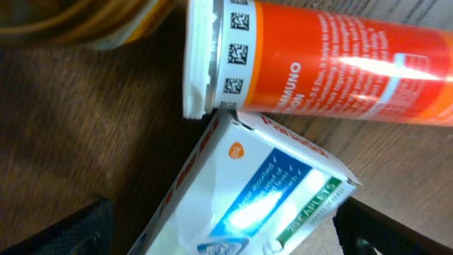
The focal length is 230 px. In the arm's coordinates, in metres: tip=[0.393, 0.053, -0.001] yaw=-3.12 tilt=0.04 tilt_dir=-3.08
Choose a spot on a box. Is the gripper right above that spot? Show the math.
Box: at (262, 183)
Going straight down, the gripper lands at: (223, 209)
Offset right in the picture: about 0.012 m
Offset up in the picture: about 0.025 m
Picture right, in the arm's axes = (cos(yaw), sin(yaw)) = (cos(-3.12), sin(-3.12)) = (-1.000, -0.022)
Picture up, in the arm's axes = (-sin(yaw), cos(yaw)) = (0.022, -1.000)
Move = offset right * picture right + offset up * picture up = 0.012 * (-1.000, -0.022) + 0.025 * (0.022, -1.000) = (-0.011, -0.025) m
Target = tip + move = (0.393, 0.053) + (-0.011, -0.025) = (0.382, 0.028) m
Length of the move = sqrt((-0.011)^2 + (-0.025)^2) = 0.027 m
Lined up (within 0.02 m)? 0.027 >= 0.02, so no
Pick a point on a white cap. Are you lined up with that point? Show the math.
White cap: at (200, 15)
Going straight down, the gripper lands at: (223, 209)
Offset right in the picture: about -0.006 m
Offset up in the picture: about 0.072 m
Picture right, in the arm's axes = (cos(yaw), sin(yaw)) = (cos(-3.12), sin(-3.12)) = (-1.000, -0.022)
Picture up, in the arm's axes = (-sin(yaw), cos(yaw)) = (0.022, -1.000)
Move = offset right * picture right + offset up * picture up = -0.006 * (-1.000, -0.022) + 0.072 * (0.022, -1.000) = (0.008, -0.072) m
Target = tip + move = (0.393, 0.053) + (0.008, -0.072) = (0.401, -0.019) m
Length of the move = sqrt(0.008^2 + (-0.072)^2) = 0.072 m
Lined up (within 0.02 m)? 0.072 >= 0.02, so no
